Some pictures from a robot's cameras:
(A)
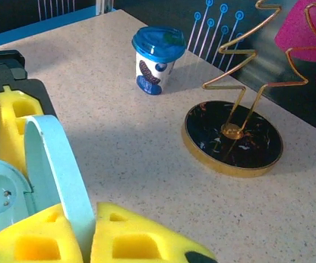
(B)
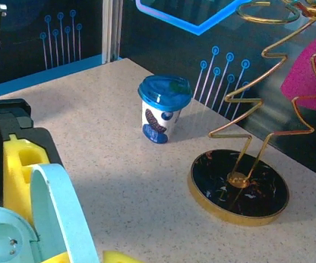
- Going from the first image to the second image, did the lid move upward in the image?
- no
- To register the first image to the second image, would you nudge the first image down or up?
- down
